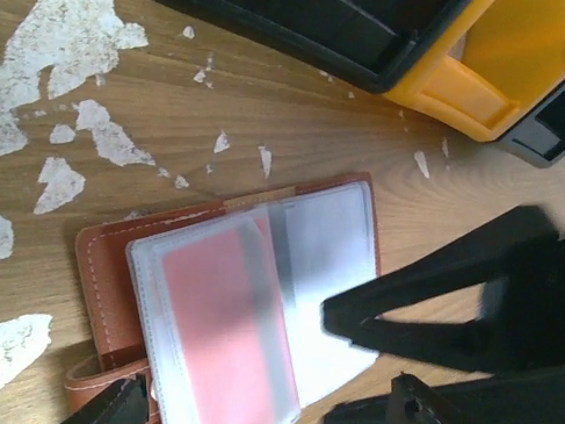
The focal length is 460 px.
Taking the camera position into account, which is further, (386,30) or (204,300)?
(386,30)

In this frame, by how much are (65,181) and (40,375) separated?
60 millimetres

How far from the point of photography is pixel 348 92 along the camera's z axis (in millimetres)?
241

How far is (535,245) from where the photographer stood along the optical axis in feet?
0.46

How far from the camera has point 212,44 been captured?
0.18m

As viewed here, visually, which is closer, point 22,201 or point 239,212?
point 22,201

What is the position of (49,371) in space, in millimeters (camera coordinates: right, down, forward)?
(-72, 49, 134)

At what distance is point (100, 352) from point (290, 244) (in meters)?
0.09

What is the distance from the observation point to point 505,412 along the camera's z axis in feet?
0.33

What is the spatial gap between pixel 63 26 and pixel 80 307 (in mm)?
87

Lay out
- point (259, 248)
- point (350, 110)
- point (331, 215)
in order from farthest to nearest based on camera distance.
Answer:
point (350, 110) > point (331, 215) > point (259, 248)

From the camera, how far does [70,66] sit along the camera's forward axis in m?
0.14

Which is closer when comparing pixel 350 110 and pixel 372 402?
pixel 372 402

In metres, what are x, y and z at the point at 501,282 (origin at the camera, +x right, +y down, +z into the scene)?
(0.072, 0.024, 0.152)

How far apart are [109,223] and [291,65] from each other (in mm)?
113

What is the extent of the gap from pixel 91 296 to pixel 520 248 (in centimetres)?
13.4

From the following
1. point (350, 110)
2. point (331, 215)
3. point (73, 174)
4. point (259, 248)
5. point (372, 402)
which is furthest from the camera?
point (350, 110)

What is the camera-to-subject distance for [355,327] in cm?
15.8

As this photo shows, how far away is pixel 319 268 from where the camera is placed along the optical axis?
21.0 cm

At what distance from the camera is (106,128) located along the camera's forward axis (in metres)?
0.15

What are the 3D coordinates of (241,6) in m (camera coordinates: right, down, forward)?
(-0.014, -0.071, 0.162)

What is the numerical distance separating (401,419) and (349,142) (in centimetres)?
17.2

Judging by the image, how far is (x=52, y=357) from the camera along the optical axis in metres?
0.13
